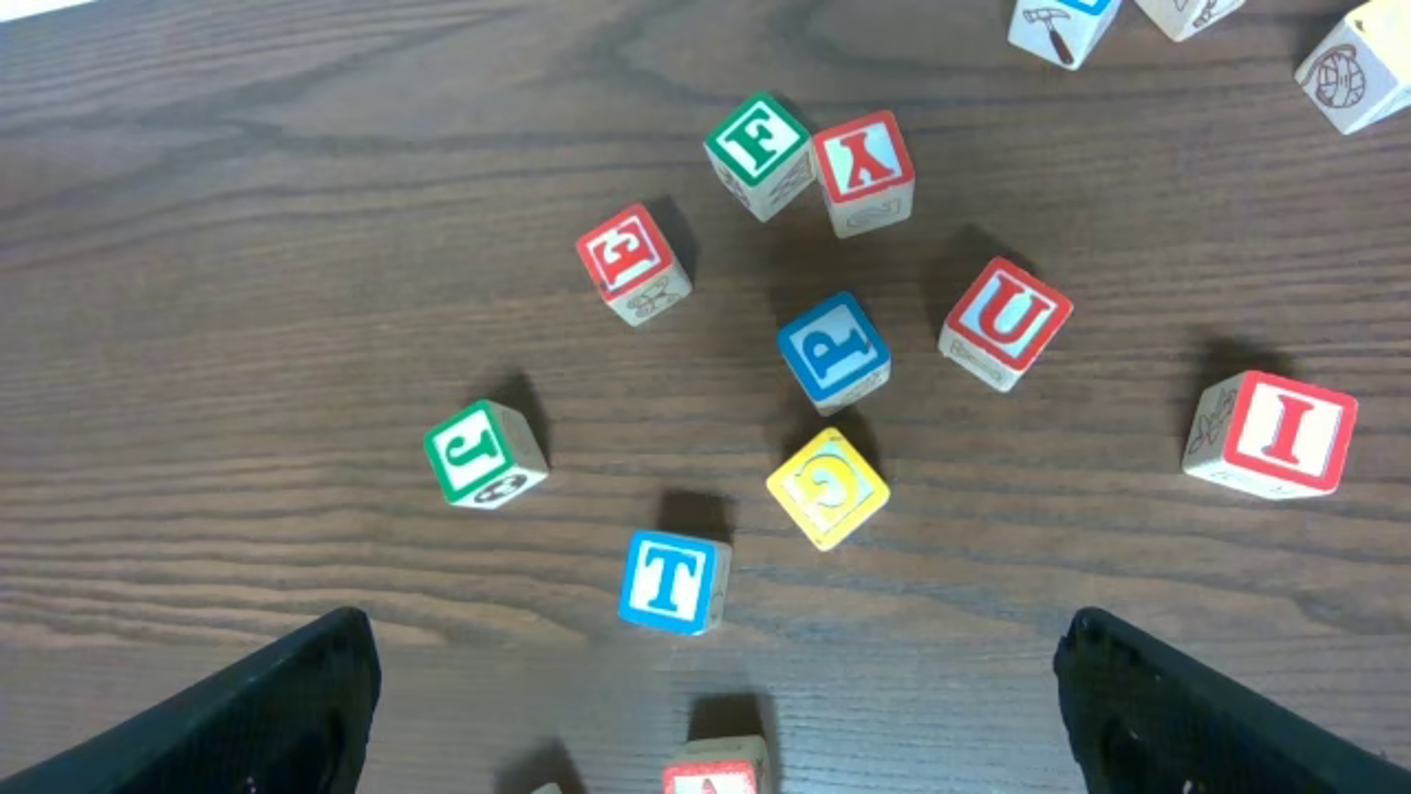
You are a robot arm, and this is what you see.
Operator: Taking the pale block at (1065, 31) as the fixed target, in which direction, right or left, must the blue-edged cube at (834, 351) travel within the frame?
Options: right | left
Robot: right
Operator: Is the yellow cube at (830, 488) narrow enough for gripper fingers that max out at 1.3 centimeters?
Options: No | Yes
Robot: No
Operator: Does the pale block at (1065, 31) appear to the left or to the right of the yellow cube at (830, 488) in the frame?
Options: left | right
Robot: right
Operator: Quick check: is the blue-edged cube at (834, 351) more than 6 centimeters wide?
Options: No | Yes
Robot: No
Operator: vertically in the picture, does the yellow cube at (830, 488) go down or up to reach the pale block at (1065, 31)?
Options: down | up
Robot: up
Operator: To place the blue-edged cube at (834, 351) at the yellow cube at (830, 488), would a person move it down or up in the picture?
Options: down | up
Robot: down
